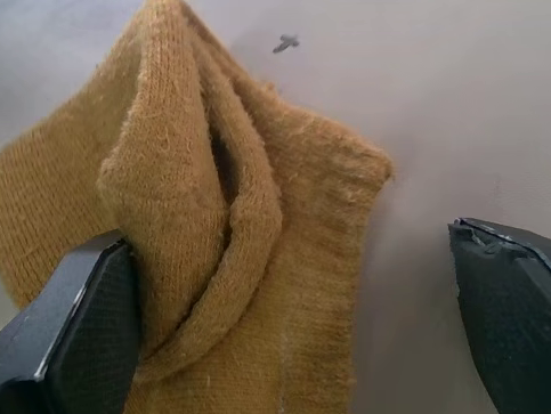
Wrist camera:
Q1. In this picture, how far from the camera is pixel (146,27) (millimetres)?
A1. Relative to the camera, pixel (146,27) sits at a depth of 92 millimetres.

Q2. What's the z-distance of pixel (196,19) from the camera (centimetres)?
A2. The estimated depth of pixel (196,19) from the camera is 10.1 centimetres.

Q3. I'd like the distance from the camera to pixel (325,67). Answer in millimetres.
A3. Pixel (325,67) lies at roughly 127 millimetres from the camera.

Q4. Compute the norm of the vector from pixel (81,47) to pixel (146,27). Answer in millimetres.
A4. The estimated distance from pixel (146,27) to pixel (81,47) is 82 millimetres.

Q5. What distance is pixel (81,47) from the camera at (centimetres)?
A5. Pixel (81,47) appears at a camera distance of 15.8 centimetres.

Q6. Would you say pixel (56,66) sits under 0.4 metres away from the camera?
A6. yes

